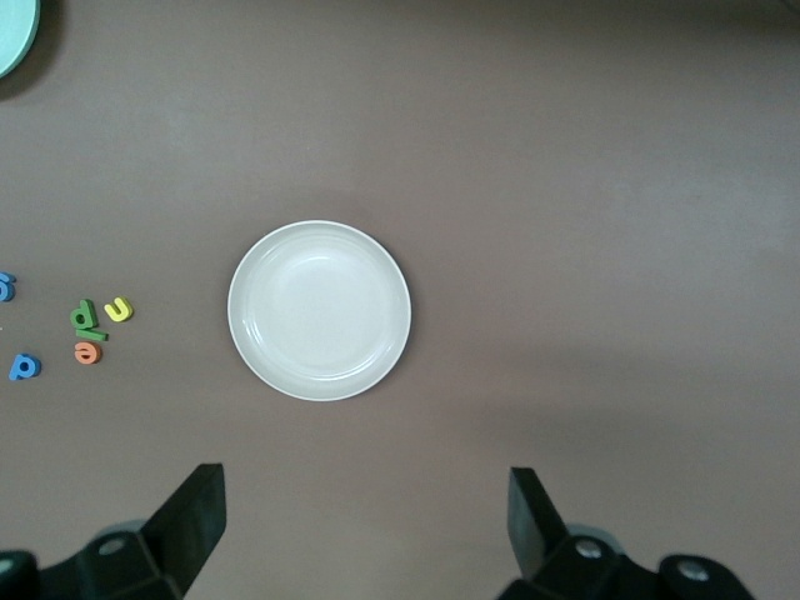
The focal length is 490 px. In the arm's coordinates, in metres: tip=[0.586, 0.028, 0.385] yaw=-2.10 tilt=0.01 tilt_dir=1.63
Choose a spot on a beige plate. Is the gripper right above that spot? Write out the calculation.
Beige plate: pixel (319, 311)
Where the gripper would land: (394, 314)
Gap right in the image ≈ -0.084 m
Gap up in the image ≈ 0.002 m
Image right, in the arm's axes = (cos(yaw), sin(yaw)) = (cos(-2.10), sin(-2.10)) = (-0.505, -0.863)
Image up, in the arm's axes = (-sin(yaw), cos(yaw)) = (0.863, -0.505)
Move = gap right × image right + gap up × image up = -0.084 × (-0.505, -0.863) + 0.002 × (0.863, -0.505) = (0.044, 0.071) m
Target = tip + move = (0.586, 0.028) + (0.044, 0.071) = (0.630, 0.099) m
Distance to move = √(0.044² + 0.071²) = 0.084 m
Lined up (within 0.02 m)? 0.084 ≥ 0.02, so no
